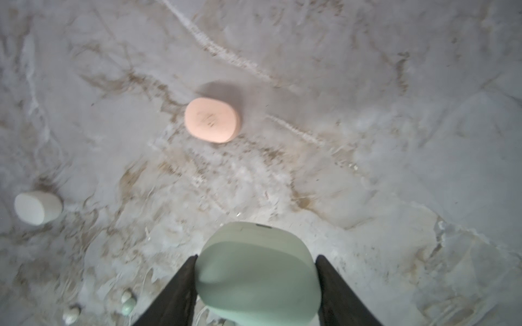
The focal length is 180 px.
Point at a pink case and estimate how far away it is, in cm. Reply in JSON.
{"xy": [212, 119], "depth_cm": 18.8}
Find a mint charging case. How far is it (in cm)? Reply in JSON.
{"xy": [258, 273], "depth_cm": 7.7}
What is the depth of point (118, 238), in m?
0.265
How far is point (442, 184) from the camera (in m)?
0.174
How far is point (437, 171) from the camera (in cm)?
17.4
